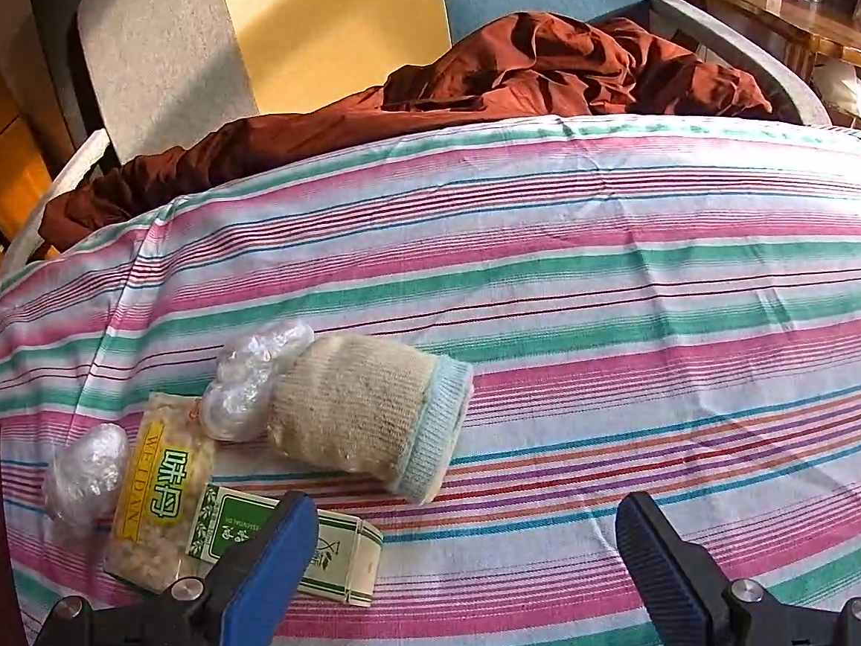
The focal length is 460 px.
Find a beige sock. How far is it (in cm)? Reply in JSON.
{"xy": [365, 420], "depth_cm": 15.5}
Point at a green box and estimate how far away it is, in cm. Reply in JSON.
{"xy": [344, 560], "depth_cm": 13.7}
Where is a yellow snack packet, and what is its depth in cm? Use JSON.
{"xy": [160, 498], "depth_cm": 16.1}
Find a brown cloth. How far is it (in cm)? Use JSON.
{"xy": [513, 74], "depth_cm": 39.2}
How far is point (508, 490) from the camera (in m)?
0.174
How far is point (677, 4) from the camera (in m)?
0.528
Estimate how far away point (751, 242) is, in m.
0.226
